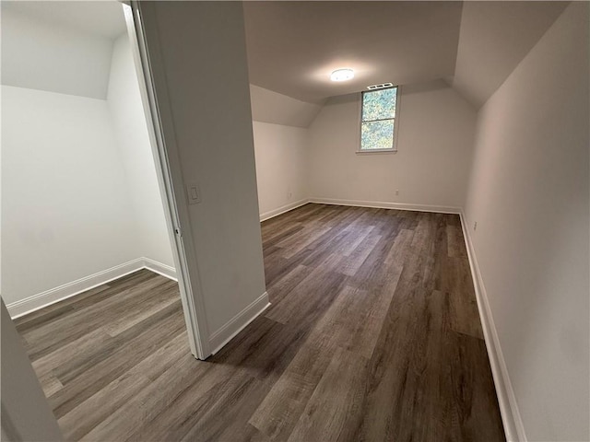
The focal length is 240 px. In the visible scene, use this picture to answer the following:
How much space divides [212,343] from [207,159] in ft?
3.93

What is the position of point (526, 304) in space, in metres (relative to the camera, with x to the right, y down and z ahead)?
(1.11, 0.40, 1.14)

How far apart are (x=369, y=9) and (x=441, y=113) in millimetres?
3425

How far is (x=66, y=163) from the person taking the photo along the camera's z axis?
2215 mm

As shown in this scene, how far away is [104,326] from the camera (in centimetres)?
191

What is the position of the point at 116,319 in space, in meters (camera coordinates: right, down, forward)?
(-1.50, 0.82, 1.99)

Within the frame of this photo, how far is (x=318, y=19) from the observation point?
1.82 metres

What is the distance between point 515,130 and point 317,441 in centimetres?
225

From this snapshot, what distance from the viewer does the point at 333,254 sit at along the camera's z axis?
10.0 feet

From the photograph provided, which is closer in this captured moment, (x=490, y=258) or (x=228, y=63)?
(x=228, y=63)

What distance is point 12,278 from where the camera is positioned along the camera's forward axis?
6.61 ft

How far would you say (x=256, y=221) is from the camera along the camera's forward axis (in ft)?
6.02

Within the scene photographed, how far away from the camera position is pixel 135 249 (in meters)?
2.81

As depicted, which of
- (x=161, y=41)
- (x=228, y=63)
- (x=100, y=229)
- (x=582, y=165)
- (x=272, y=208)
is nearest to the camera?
(x=582, y=165)

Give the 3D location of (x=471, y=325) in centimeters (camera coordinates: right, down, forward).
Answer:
(131, 77, 175)

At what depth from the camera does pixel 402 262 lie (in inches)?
108

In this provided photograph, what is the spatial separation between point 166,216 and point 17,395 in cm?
88

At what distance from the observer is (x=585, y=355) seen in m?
0.69

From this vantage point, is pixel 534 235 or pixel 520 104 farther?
pixel 520 104

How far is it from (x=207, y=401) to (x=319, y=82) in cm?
384

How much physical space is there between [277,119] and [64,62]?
125 inches

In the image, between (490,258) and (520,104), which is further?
(490,258)

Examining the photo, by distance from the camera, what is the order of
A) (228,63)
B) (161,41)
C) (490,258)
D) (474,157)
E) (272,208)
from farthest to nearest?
(272,208) → (474,157) → (490,258) → (228,63) → (161,41)
